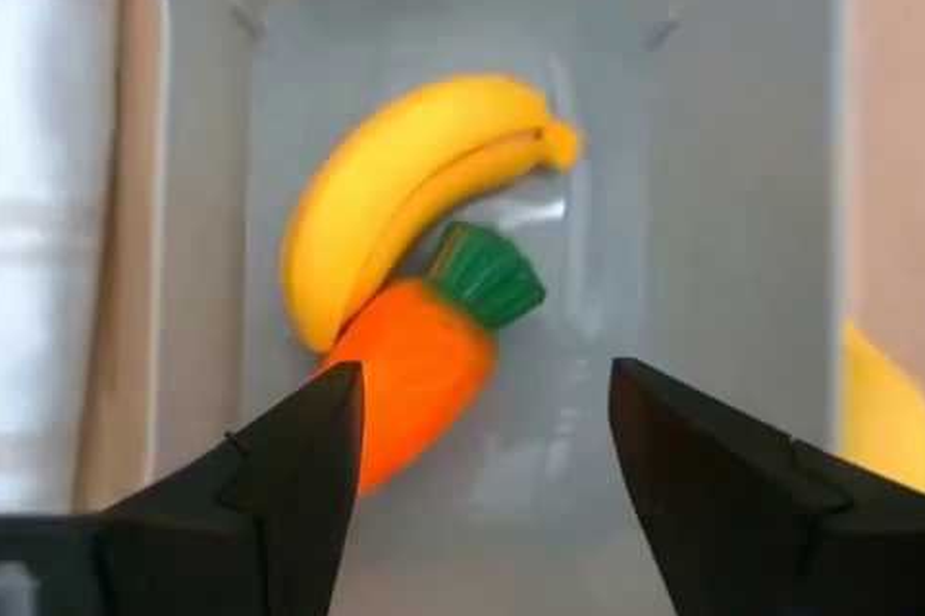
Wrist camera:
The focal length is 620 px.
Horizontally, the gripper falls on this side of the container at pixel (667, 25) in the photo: left
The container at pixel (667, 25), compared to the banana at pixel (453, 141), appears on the right side in the image.
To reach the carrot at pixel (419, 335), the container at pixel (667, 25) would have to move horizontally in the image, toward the left.
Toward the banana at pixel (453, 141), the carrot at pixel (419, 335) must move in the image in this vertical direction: up.
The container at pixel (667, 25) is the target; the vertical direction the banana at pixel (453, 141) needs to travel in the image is up.
